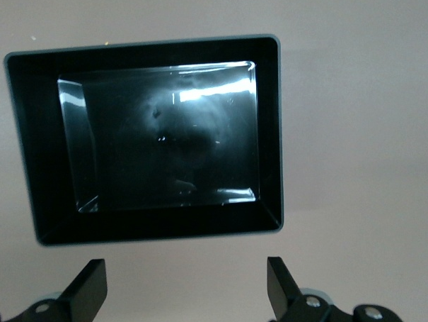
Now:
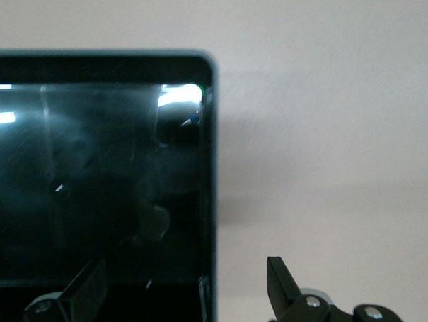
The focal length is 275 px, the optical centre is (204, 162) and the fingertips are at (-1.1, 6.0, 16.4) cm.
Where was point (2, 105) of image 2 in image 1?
[122, 84]
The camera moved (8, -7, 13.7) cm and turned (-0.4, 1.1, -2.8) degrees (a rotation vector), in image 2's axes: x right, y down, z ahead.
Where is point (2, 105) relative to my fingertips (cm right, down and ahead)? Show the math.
In image 1: (122, 84)
Lens distortion: small
With the camera's turn undone = (122, 84) rotated by (0.4, -1.1, 2.8) degrees = (120, 77)
Disparity in x = 120 - 2 = 118 px
Pixels from centre = 120 - 204 = -84 px
Depth = (focal length · move right - pixels from centre · move ahead) / disparity = (275 · 8 - (-84) · 13.7) / 118 = (2200 - (-1150.8)) / 118 = 3350.8 / 118 = 28.4 cm
Right of the camera ≈ -21.2 cm
Down from the camera ≈ -6.0 cm
From the fingertips = (right, down, depth) - fingertips = (-21.2, -6.0, 28.4) - (-1.1, 6.0, 16.4) = (-20.1, -12.0, 12.0) cm
Is that point where the fingertips would close? no
